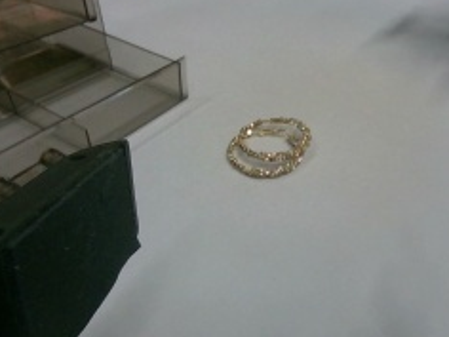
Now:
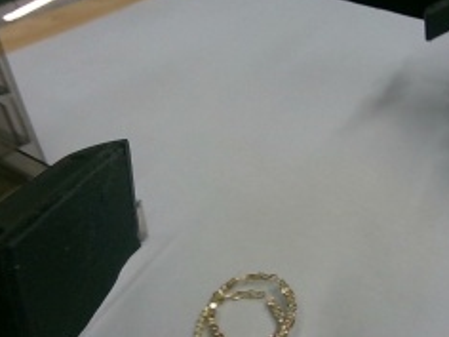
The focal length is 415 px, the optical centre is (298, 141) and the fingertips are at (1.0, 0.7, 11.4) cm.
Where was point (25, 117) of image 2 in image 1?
[95, 0]
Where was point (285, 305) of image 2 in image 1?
[302, 137]
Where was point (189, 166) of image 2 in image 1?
[224, 59]
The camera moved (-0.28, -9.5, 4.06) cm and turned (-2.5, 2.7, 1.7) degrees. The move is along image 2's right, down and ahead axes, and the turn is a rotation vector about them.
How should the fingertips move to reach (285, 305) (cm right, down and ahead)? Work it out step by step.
In image 1: (302, 137)
Lens distortion: small
Without the rotation = (302, 137) rotated by (2.5, -2.7, -1.7) degrees = (282, 119)
Shift in y = 119 - 305 = -186 px
Pixels from centre = 119 - 141 = -22 px
Depth = (focal length * move down - pixels from centre * move ahead) / shift = (415 * (-9.5) - (-22) * 4.06) / (-186) = (-3942.5 - (-89.32)) / (-186) = -3853.18 / (-186) = 20.7 cm
Right of the camera = (x - centre x) * depth / focal length = (285 - 298) * 20.7 / 415 = -0.6 cm
Down from the camera = (y - centre y) * depth / focal length = (305 - 141) * 20.7 / 415 = 8.2 cm
Offset = (right, down, depth) - fingertips = (-0.6, 8.2, 20.7) - (1.0, 0.7, 11.4) = (-1.6, 7.5, 9.3) cm
Between the fingers? no
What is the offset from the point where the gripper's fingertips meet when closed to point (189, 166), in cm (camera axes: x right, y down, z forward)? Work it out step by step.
In image 1: (224, 59)
Lens distortion: small
Without the rotation = (224, 59) rotated by (2.5, -2.7, -1.7) degrees = (200, 42)
Shift in y = 42 - 166 = -124 px
Pixels from centre = 42 - 141 = -99 px
Depth = (focal length * move down - pixels from centre * move ahead) / shift = (415 * (-9.5) - (-99) * 4.06) / (-124) = (-3942.5 - (-401.94)) / (-124) = -3540.56 / (-124) = 28.6 cm
Right of the camera = (x - centre x) * depth / focal length = (189 - 298) * 28.6 / 415 = -7.5 cm
Down from the camera = (y - centre y) * depth / focal length = (166 - 141) * 28.6 / 415 = 1.7 cm
Offset = (right, down, depth) - fingertips = (-7.5, 1.7, 28.6) - (1.0, 0.7, 11.4) = (-8.5, 1.0, 17.2) cm
Between the fingers? no
